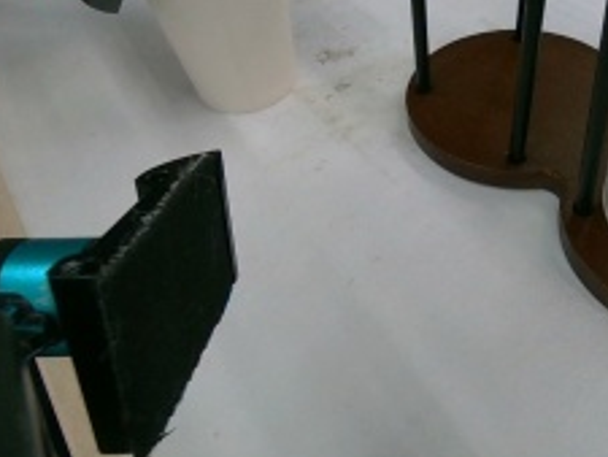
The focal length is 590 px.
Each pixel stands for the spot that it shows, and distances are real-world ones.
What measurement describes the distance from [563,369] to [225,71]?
7.98 inches

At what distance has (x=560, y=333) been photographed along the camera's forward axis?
0.20 meters

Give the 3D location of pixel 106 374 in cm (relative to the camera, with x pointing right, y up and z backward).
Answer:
(-2.2, -1.7, -7.3)

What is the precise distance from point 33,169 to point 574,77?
0.884ft

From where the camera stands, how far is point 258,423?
203mm

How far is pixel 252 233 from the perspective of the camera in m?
0.26

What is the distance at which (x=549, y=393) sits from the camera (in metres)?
0.18

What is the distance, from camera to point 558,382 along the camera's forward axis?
0.19 metres

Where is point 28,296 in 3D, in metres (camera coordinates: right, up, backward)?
(-0.035, -0.009, -0.083)

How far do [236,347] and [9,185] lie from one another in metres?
0.16

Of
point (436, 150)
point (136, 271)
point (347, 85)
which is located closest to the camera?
point (136, 271)

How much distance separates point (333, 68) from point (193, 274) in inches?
9.92

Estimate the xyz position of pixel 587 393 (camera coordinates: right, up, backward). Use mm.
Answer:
(93, -55, -181)

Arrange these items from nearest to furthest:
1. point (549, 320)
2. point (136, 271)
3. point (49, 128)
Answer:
1. point (136, 271)
2. point (549, 320)
3. point (49, 128)

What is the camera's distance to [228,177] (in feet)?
0.93

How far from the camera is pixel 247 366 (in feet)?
0.71

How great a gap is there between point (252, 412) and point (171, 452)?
2.8 cm

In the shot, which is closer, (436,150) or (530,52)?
(530,52)

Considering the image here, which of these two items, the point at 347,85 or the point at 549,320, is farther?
the point at 347,85

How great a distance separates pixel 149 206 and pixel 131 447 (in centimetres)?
3.1

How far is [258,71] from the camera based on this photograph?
29.4 cm

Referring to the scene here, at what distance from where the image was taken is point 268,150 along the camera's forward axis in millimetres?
290

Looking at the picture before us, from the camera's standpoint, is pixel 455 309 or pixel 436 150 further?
pixel 436 150
